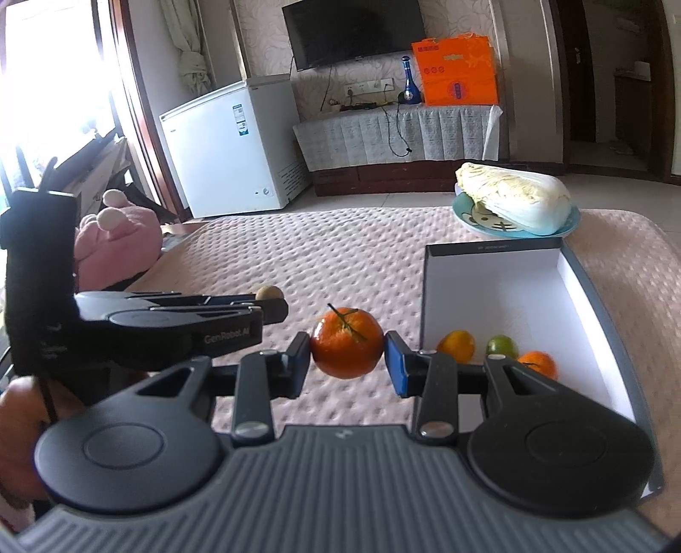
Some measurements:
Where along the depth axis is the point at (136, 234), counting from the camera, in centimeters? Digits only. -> 51.2
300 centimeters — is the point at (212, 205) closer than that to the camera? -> yes
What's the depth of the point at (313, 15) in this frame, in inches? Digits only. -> 65.0
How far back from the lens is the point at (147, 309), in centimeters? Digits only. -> 14.2
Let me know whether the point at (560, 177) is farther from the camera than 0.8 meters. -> yes
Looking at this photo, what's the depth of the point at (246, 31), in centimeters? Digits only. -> 188.9
